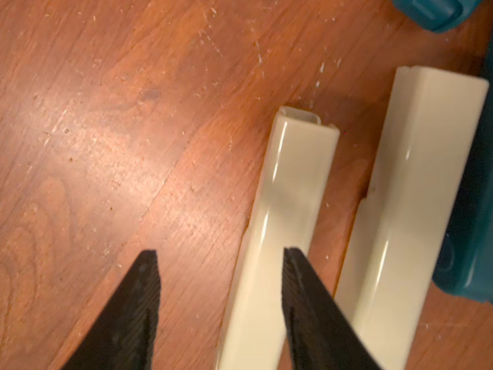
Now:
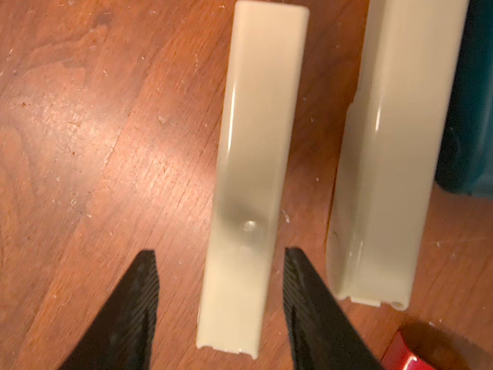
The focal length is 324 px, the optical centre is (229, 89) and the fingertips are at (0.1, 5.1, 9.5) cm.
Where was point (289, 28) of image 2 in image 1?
[322, 146]
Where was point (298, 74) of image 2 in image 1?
[326, 184]
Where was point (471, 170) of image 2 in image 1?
[462, 276]
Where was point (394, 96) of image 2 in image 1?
[404, 212]
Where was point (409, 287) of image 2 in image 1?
[404, 360]
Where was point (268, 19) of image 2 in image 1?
[305, 136]
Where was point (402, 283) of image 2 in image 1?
[399, 355]
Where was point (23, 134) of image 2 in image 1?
[67, 186]
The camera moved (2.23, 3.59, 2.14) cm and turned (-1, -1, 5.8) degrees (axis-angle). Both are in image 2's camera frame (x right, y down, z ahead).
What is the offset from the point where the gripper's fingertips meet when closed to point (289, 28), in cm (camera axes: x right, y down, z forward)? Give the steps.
In image 1: (322, 146)
Lens distortion: small
With the camera's turn undone = (322, 146) rotated by (1, 1, -5.8) degrees = (333, 130)
Parallax in y = 130 - 28 = 102 px
Pixels from centre = 130 - 89 = 41 px
Depth = (focal length × move down - pixels from centre × move ahead) / parallax = (324 × 3.59 - 41 × 2.14) / 102 = (1163.16 - 87.74) / 102 = 1075.42 / 102 = 10.5 cm
Right of the camera ≈ 1.9 cm
Down from the camera ≈ -1.8 cm
Offset = (right, down, depth) - fingertips = (1.9, -1.8, 10.5) - (0.1, 5.1, 9.5) = (1.8, -6.9, 1.0) cm
Between the fingers? no
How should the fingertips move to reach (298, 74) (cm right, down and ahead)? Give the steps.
In image 1: (326, 184)
Lens distortion: small, but non-square pixels can throw off triangulation
Depth ≈ 11.6 cm
Right of the camera = (x - centre x) × depth / focal length = (298 - 229) × 11.6 / 324 = 2.5 cm
Down from the camera = (y - centre y) × depth / focal length = (74 - 89) × 11.6 / 324 = -0.5 cm
Offset = (right, down, depth) - fingertips = (2.5, -0.5, 11.6) - (0.1, 5.1, 9.5) = (2.4, -5.6, 2.1) cm
Between the fingers? no
